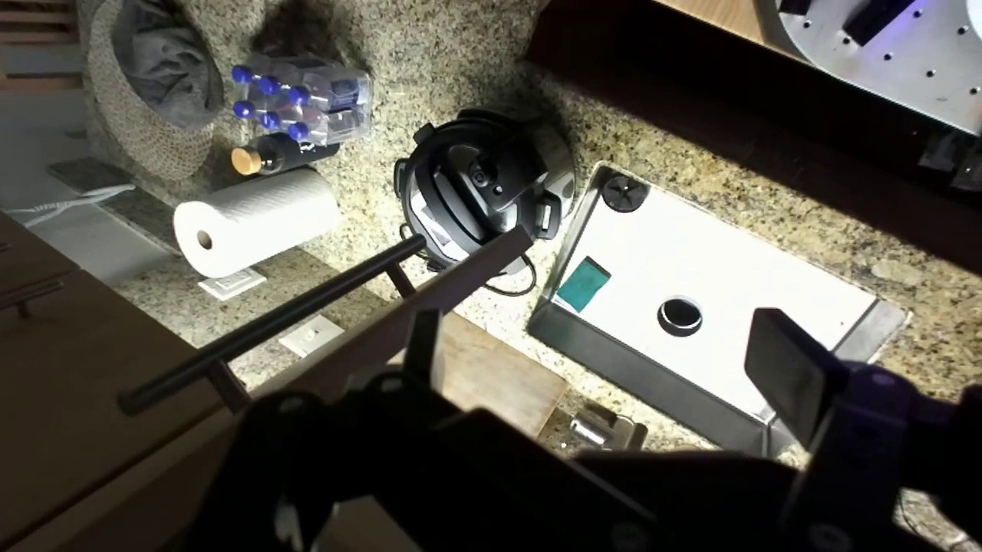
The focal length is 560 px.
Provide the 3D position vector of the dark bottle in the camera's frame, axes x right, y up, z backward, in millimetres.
(-419, 234, -1070)

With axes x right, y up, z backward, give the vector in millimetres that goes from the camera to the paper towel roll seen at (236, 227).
(-488, 95, -1064)

